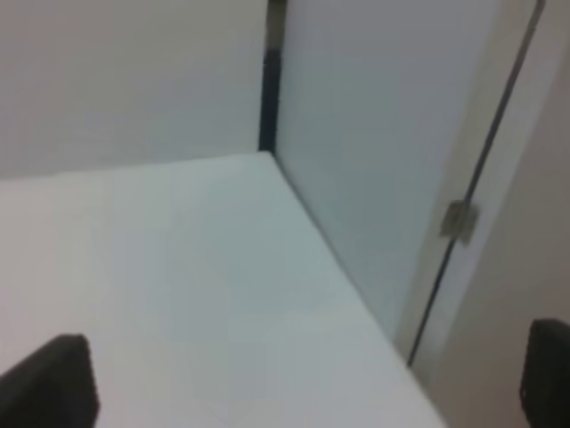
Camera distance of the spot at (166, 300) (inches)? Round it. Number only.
22
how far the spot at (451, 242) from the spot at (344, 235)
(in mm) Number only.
189
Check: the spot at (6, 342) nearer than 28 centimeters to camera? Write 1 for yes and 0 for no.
0
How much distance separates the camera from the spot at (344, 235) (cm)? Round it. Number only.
62
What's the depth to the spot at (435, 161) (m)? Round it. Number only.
0.42
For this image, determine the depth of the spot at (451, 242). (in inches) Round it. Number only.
17
